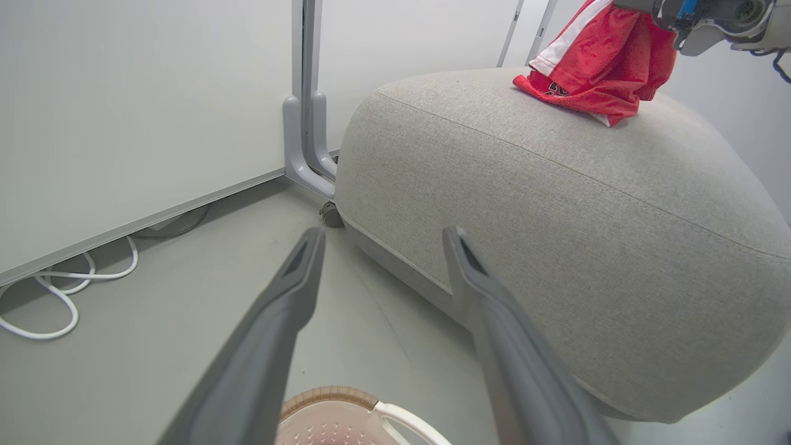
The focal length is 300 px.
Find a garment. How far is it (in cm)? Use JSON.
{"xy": [602, 67], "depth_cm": 35.0}
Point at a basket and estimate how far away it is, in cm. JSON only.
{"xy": [334, 415], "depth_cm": 27.4}
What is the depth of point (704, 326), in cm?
25.0
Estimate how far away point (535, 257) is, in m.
0.324
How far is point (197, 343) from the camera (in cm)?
42.5
